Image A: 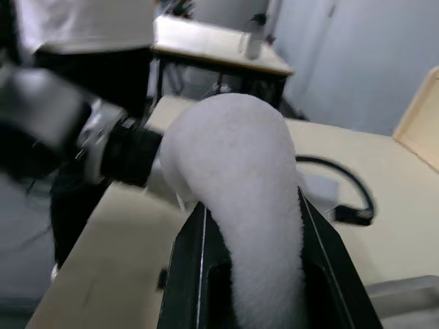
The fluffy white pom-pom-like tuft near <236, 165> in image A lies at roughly 66 millimetres from the camera.
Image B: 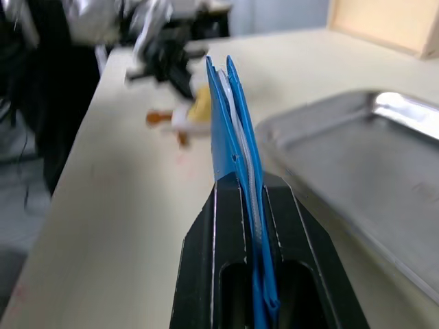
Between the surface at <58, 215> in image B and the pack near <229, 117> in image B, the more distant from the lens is the surface at <58, 215> in image B.
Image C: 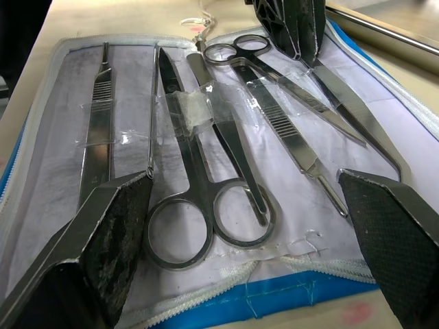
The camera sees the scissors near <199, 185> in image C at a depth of 104 millimetres.
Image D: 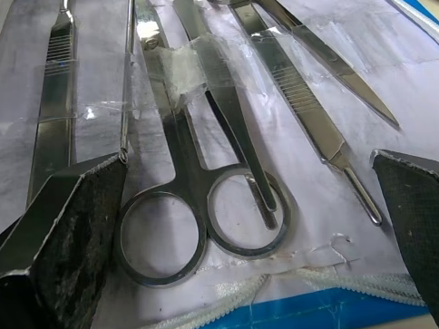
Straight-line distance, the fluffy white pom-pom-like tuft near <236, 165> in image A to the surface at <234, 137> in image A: 8 millimetres.
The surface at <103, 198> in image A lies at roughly 319 millimetres from the camera.
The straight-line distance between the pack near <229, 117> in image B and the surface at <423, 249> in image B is 179 millimetres.
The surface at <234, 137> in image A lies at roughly 70 millimetres from the camera.
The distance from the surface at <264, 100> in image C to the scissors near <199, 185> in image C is 61 millimetres.
